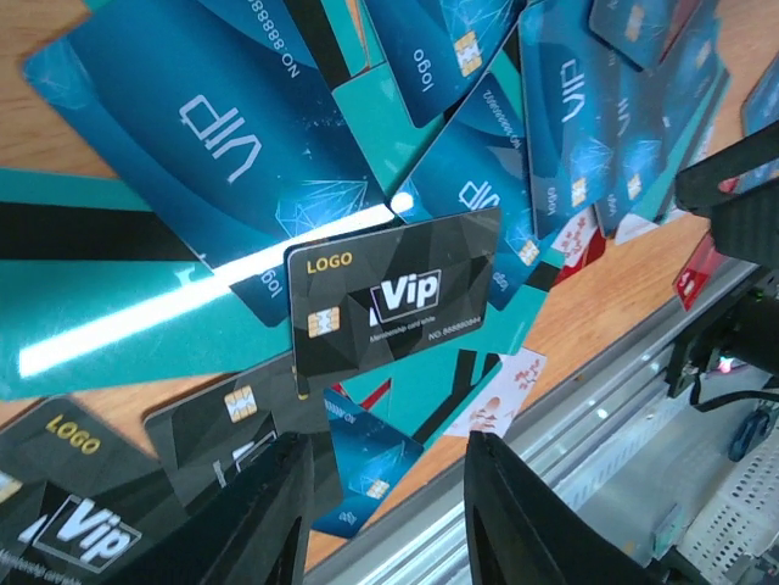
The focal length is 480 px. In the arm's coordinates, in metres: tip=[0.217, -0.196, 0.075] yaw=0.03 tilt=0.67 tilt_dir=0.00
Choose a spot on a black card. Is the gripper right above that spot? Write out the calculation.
Black card: pixel (380, 297)
Spot straight below the gripper: (256, 325)
Error right in the image ≈ 0.043 m
Error up in the image ≈ -0.003 m
Image right, in the arm's axes = (cos(yaw), sin(yaw)) = (cos(0.03), sin(0.03)) = (1.000, 0.030)
Image up, in the arm's axes = (-sin(yaw), cos(yaw)) = (-0.030, 1.000)
Move = error right * image right + error up * image up = 0.043 * (1.000, 0.030) + (-0.003) * (-0.030, 1.000) = (0.043, -0.002) m
Goal = tip + move = (0.217, -0.196) + (0.043, -0.002) = (0.260, -0.198) m
Distance to move = sqrt(0.043^2 + (-0.002)^2) = 0.043 m
Lined up (within 0.02 m)? 0.043 >= 0.02, so no
